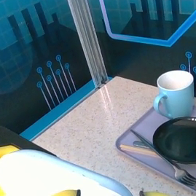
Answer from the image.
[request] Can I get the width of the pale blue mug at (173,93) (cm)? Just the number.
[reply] 8.2
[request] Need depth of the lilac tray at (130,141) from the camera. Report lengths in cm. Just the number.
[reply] 67.6
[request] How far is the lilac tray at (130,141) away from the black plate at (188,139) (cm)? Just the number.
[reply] 13.5
